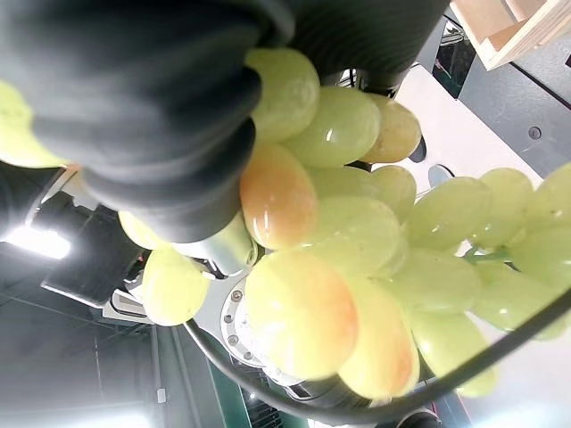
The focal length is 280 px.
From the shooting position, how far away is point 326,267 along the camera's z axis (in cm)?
7.8

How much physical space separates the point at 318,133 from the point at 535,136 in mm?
693

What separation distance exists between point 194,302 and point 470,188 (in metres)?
0.12

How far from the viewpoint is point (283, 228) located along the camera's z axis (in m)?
0.07

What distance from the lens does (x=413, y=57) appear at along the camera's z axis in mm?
89

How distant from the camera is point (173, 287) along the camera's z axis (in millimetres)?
113

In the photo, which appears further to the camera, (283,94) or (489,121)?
(489,121)

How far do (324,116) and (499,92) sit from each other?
71.7 centimetres

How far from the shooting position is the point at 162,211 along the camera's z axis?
6.3 cm

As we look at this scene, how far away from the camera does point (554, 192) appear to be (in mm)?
97

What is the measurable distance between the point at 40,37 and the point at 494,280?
0.13 meters

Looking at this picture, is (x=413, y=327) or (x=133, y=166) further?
(x=413, y=327)

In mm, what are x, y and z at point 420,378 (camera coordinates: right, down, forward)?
(56, 57, 107)

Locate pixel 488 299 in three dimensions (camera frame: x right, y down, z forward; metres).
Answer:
(0.073, 0.024, 0.096)

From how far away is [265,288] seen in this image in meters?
0.08

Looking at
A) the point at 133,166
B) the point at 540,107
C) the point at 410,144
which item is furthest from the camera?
the point at 540,107

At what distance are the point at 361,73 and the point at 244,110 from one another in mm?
61

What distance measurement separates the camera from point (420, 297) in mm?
93

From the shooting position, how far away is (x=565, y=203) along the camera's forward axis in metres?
0.09

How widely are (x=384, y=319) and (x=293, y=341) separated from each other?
0.101 feet

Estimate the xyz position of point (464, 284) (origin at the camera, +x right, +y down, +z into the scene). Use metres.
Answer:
(0.062, 0.019, 0.091)

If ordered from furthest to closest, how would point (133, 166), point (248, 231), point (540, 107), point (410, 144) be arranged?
point (540, 107) > point (410, 144) > point (248, 231) > point (133, 166)

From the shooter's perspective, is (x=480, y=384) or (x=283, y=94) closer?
(x=283, y=94)
